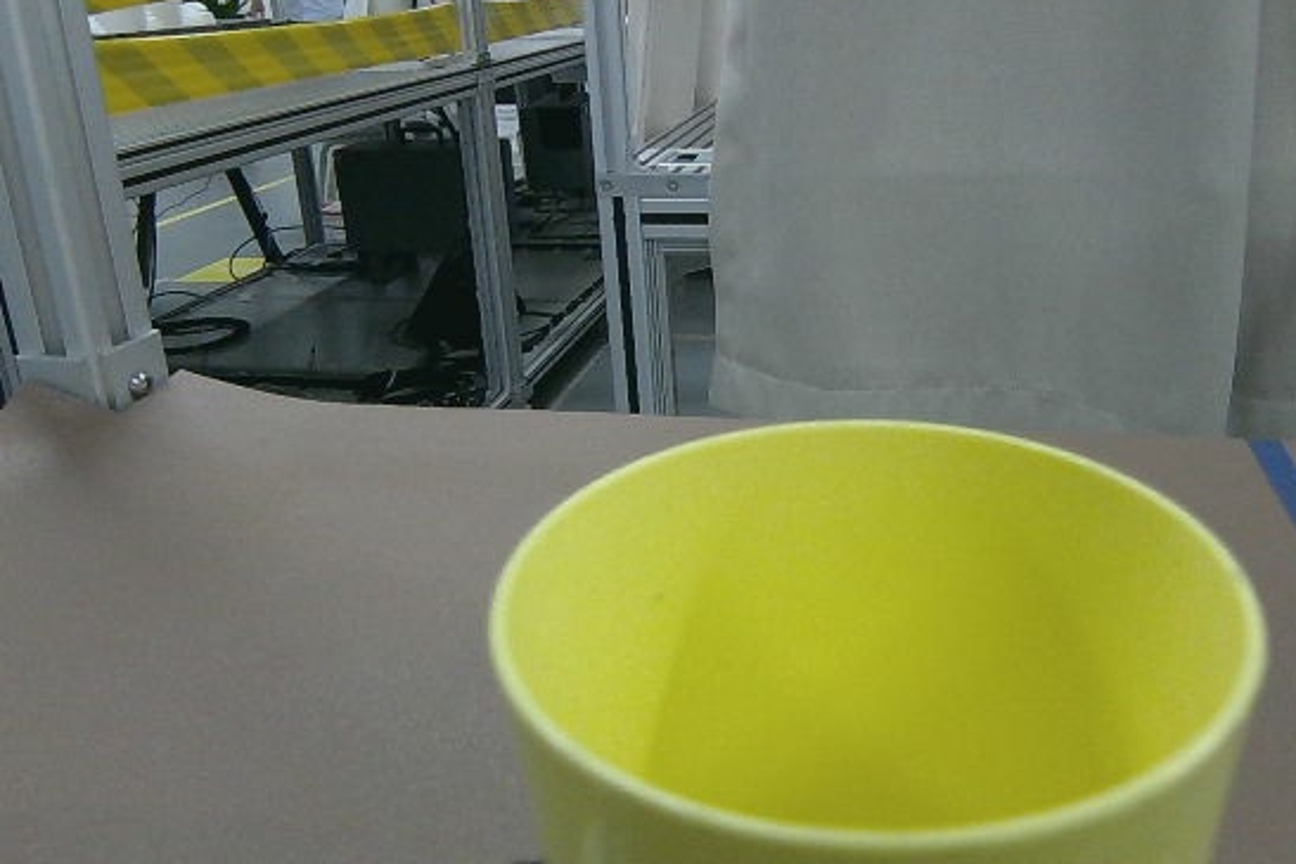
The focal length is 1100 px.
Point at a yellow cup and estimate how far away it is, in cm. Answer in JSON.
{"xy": [702, 637], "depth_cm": 14.5}
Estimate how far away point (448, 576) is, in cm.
30.5
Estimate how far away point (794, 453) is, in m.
0.142
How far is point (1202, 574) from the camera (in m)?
0.113
